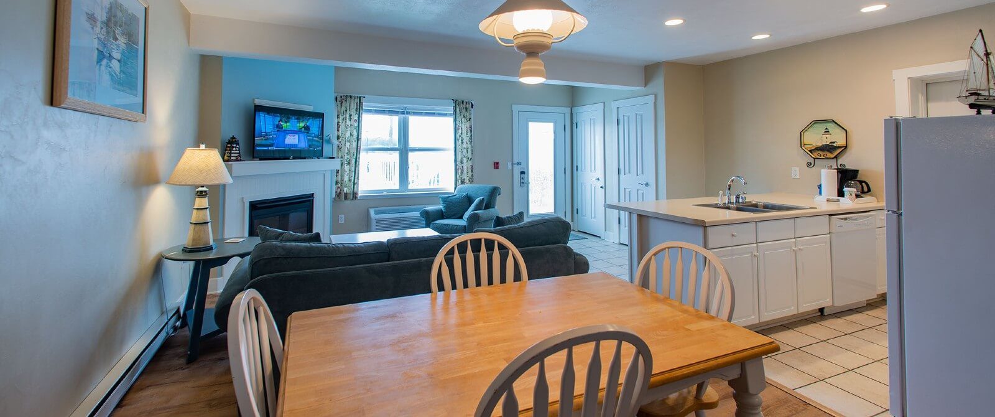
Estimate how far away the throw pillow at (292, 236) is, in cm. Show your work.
Edge pixels: (256, 233), (320, 234)
Physical size ≈ 36.3 cm
Size in pixels = √((320 - 256)² + (234 - 233)²) = 64 px
Focal length ≈ 450 px
Depth = focal length · physical size / size in pixels = 450 · 36.3 / 64 = 255.2 cm
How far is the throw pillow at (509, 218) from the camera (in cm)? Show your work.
Edge pixels: (494, 223), (525, 216)
Physical size ≈ 22.9 cm
Size in pixels = √((525 - 494)² + (223 - 216)²) = 32 px
Depth = focal length · physical size / size in pixels = 450 · 22.9 / 32 = 322.0 cm
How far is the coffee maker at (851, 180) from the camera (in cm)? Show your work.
Edge pixels: (837, 189), (871, 189)
Physical size ≈ 29.4 cm
Size in pixels = 871 - 837 = 34 px
Depth = focal length · physical size / size in pixels = 450 · 29.4 / 34 = 389.1 cm
